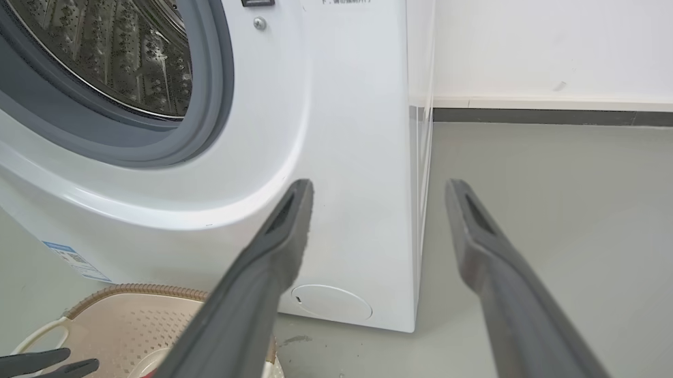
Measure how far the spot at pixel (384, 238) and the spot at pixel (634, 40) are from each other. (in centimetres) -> 75.2 centimeters.
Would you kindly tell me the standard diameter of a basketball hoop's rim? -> 18 inches (about 46 cm)
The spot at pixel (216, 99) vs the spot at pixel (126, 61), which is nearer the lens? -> The spot at pixel (216, 99).
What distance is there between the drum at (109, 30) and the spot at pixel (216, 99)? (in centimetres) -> 46.0 centimeters.
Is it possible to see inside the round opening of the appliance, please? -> Yes, the inside of the round opening can be seen.
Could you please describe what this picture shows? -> Two grey gripper fingers reach towards the front of a white washing machine, with a light-coloured basket at the lower left.
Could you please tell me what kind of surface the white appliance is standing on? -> A smooth grey floor
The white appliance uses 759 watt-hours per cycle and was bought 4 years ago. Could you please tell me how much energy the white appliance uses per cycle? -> 759 watt-hours
